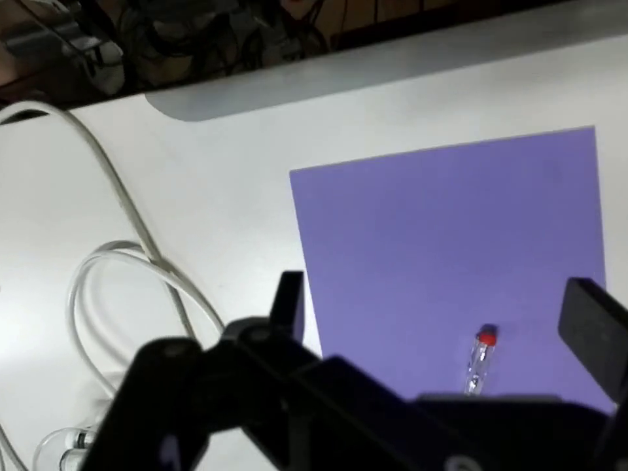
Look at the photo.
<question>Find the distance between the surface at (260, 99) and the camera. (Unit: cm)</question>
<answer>43.3 centimeters</answer>
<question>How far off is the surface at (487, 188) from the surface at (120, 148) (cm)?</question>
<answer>34.6 centimeters</answer>
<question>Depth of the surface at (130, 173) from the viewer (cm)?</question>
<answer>48.2 centimeters</answer>
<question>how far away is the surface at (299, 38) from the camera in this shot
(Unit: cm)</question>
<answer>46.0 centimeters</answer>
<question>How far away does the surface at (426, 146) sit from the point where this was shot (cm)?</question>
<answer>40.8 centimeters</answer>
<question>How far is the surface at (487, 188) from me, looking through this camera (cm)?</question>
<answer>40.3 centimeters</answer>
